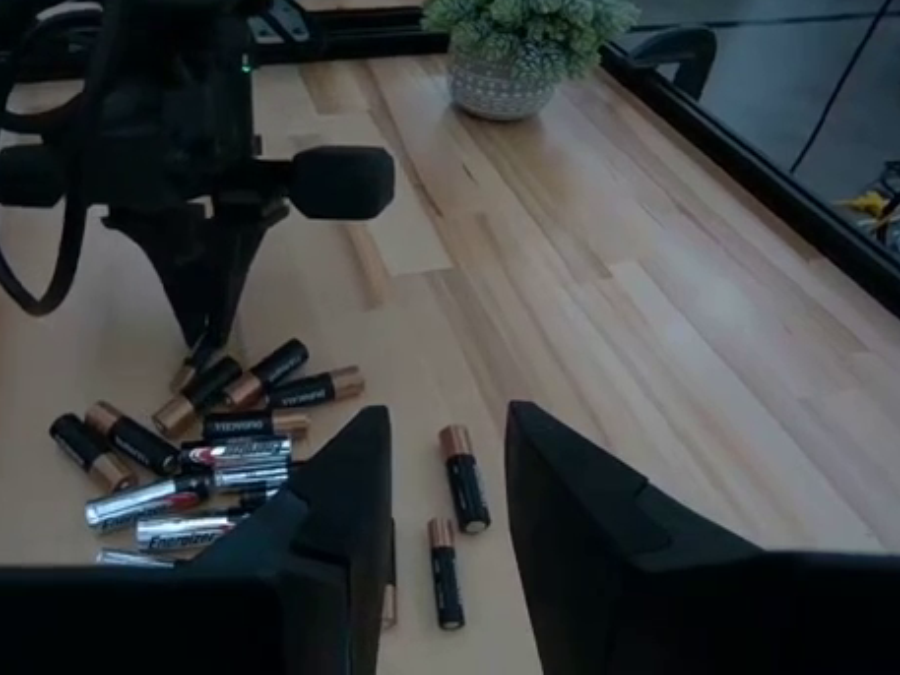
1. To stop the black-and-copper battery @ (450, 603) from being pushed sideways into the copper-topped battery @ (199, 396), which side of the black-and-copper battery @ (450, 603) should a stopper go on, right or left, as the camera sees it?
left
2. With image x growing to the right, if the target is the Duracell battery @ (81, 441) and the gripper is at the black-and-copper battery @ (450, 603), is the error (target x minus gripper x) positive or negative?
negative
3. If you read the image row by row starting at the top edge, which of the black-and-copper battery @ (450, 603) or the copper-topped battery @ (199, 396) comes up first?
the copper-topped battery
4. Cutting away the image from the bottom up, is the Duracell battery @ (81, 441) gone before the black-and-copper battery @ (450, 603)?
no
